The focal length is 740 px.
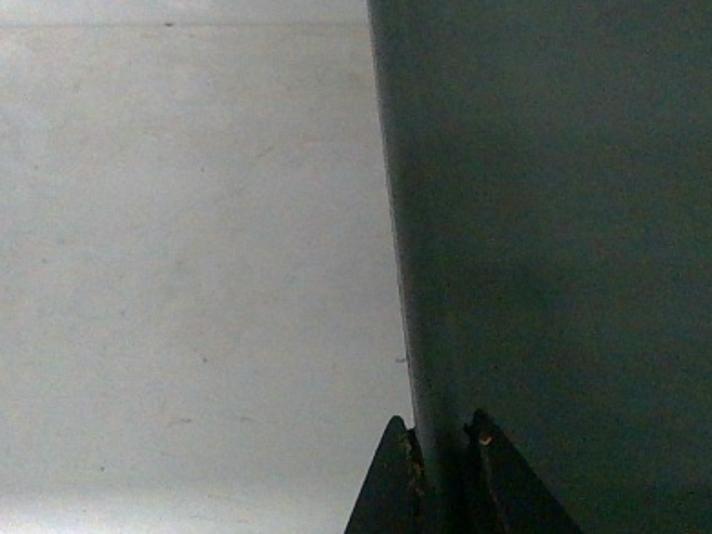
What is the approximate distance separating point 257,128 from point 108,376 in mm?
115

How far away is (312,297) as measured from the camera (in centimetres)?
23.1

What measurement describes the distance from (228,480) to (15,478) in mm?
55

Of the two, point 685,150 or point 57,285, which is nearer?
point 685,150

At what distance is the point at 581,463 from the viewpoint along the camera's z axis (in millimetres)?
104

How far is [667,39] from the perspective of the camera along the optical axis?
0.158 meters

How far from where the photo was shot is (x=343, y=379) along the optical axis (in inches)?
8.37

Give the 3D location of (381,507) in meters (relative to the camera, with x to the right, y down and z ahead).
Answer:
(0.003, 0.026, 0.078)

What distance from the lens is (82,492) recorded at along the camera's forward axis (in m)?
0.189

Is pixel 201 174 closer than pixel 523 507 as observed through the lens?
No

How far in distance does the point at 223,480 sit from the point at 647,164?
0.424 feet

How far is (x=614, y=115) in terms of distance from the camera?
143 mm

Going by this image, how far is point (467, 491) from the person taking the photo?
0.090m

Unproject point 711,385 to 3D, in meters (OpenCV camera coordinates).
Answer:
(0.054, 0.018, 0.111)

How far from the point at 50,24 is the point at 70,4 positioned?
1.3cm

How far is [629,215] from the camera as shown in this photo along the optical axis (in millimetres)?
129

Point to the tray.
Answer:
[645, 188]

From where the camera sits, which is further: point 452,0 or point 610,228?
point 452,0
